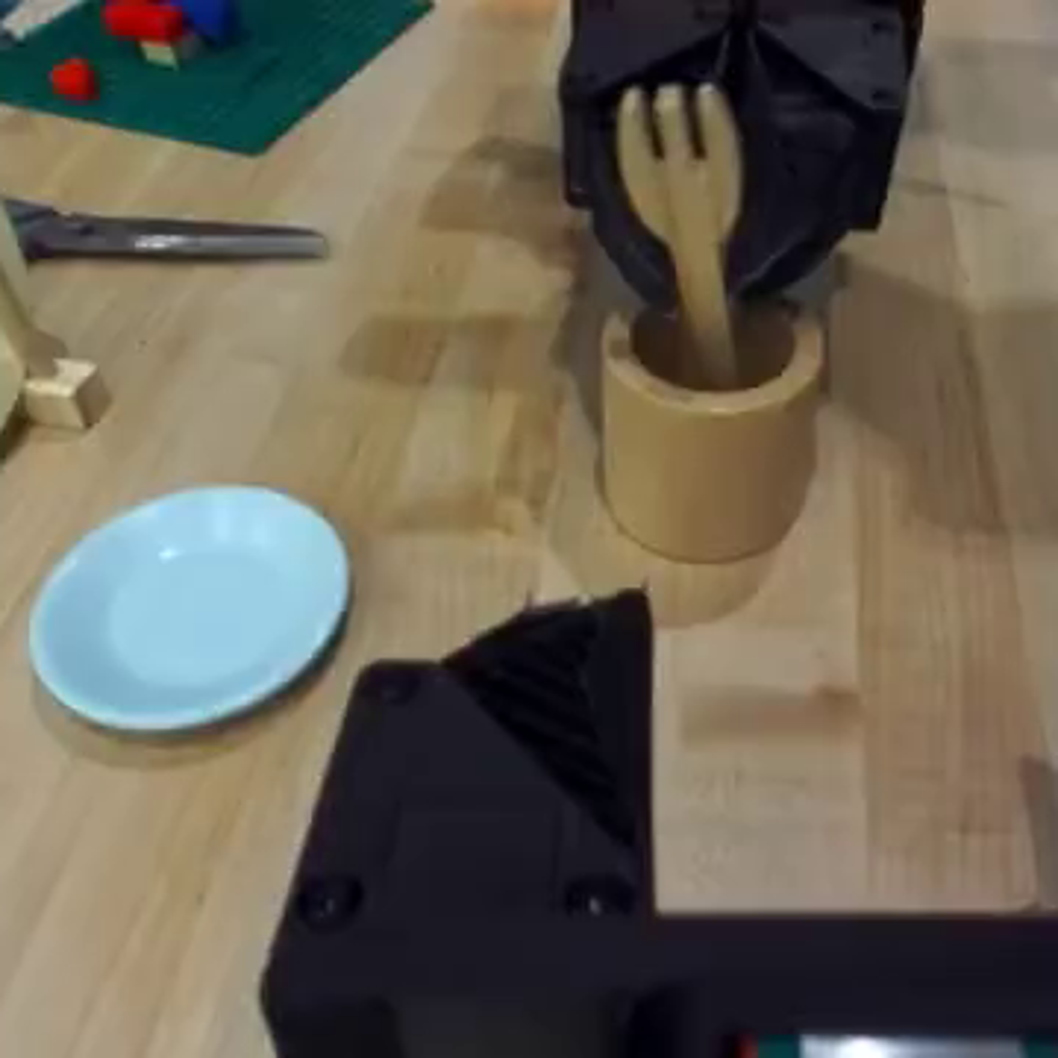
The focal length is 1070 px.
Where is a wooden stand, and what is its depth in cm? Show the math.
Pixel: (706, 451)
Edge pixels: (603, 434), (815, 434)
Apparent size = 815 - 603 = 212 px
True size ≈ 5.7 cm
Depth = focal length * true size / apparent size = 1070 * 5.7 / 212 = 28.8 cm
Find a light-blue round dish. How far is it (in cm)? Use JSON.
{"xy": [189, 606], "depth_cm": 28.3}
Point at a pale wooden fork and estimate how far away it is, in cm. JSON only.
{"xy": [680, 186], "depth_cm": 24.1}
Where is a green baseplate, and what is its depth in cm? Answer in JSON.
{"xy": [248, 86], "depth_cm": 47.6}
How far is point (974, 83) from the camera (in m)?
0.498
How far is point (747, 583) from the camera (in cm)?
29.8
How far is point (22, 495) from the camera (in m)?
0.314
